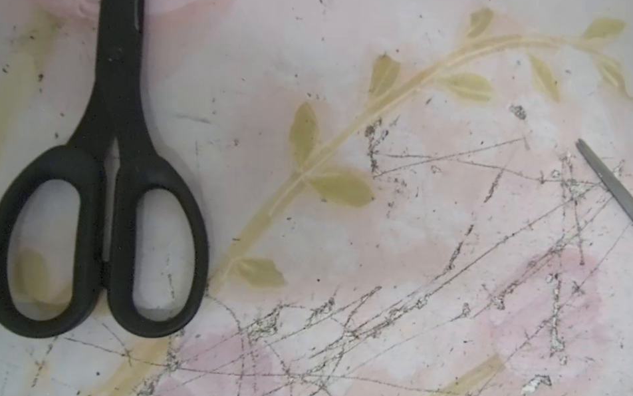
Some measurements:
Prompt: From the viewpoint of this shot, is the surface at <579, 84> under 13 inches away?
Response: Yes

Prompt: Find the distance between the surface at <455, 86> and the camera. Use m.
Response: About 0.213 metres

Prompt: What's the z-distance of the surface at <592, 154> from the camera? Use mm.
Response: About 217 millimetres

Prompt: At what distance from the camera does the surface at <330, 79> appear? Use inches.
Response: About 8.1 inches

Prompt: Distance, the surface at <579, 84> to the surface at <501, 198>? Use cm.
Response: About 7.4 centimetres

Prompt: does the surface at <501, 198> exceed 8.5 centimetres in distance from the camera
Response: Yes

